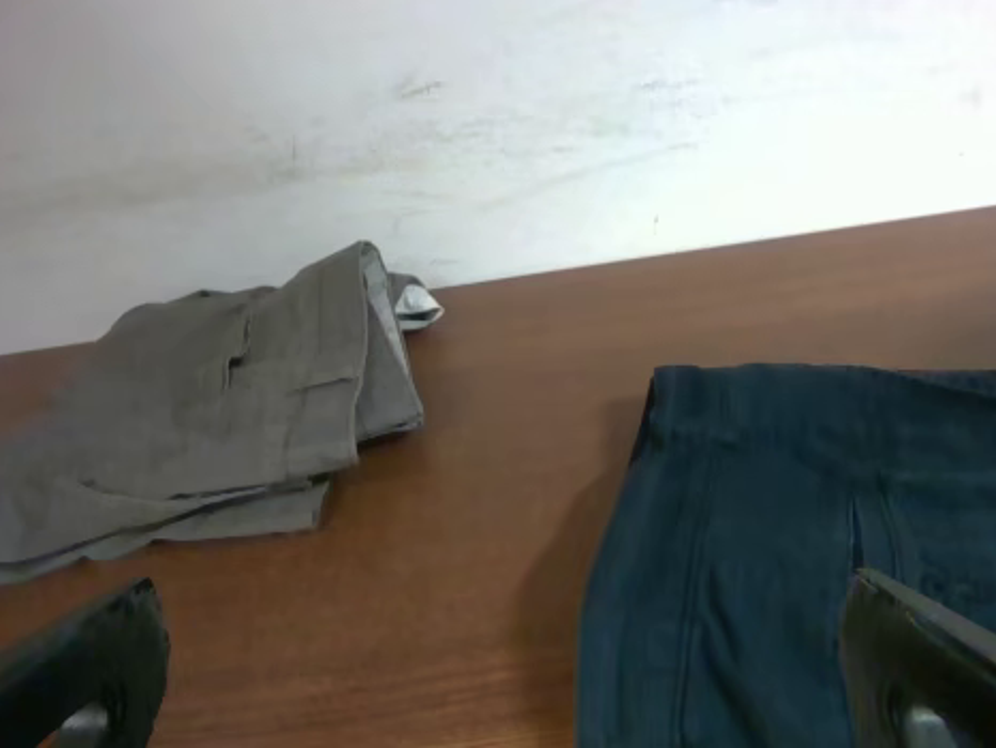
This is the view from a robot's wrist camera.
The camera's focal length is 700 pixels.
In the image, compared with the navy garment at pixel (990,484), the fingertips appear lower.
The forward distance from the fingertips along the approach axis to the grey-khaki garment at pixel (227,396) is 30.7 cm.
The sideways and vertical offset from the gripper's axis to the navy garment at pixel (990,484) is 21.6 cm to the right and 11.1 cm down.
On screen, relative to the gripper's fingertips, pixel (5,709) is lower.
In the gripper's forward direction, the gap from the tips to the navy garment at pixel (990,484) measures 18.2 cm.
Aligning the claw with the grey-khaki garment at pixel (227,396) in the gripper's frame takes 17.4 cm to the left and 13.5 cm down.
